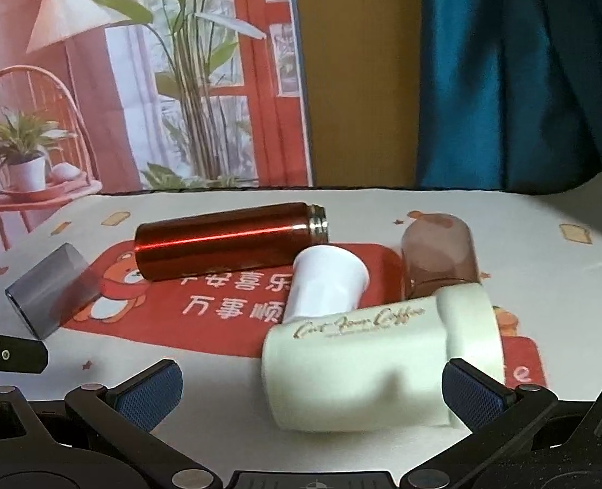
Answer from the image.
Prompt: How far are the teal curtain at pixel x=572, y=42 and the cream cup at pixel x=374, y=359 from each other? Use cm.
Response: Approximately 39.8 cm.

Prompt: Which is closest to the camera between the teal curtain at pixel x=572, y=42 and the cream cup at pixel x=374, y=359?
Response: The cream cup, I think.

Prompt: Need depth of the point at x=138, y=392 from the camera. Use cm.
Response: The depth is 10.0 cm.

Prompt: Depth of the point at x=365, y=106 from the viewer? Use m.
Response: I'd say 0.623 m.

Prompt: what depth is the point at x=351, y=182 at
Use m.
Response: Its depth is about 0.735 m.

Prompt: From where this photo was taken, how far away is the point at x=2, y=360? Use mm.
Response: Approximately 153 mm.

